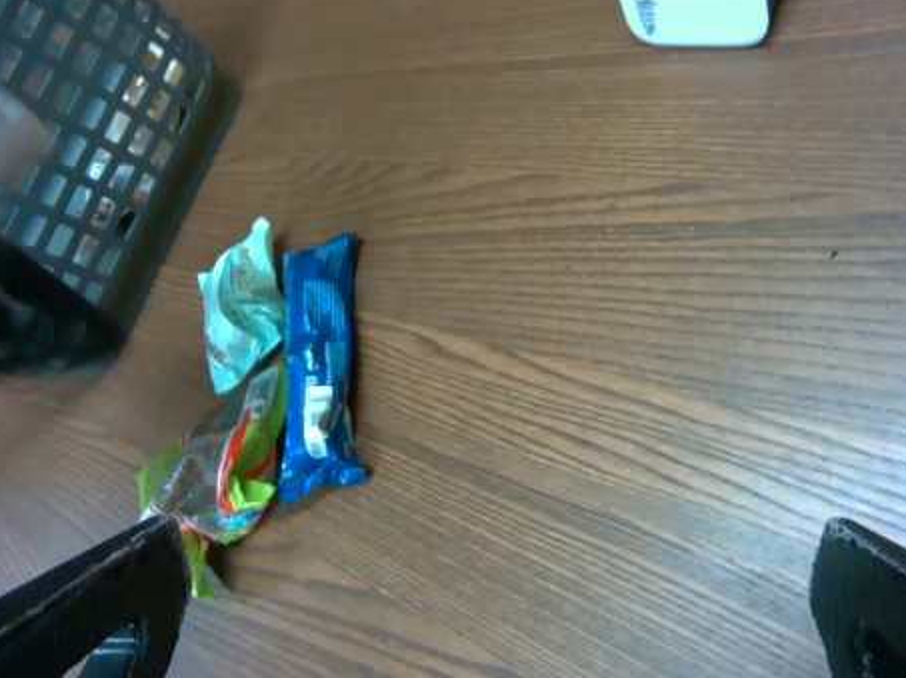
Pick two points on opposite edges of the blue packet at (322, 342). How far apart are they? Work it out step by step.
Physical size: about 17.1 cm
Edges: (322, 247), (322, 485)
Apparent size = 485 - 247 = 238 px
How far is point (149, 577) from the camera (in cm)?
8.5
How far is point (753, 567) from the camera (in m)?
0.29
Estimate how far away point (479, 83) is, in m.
0.49
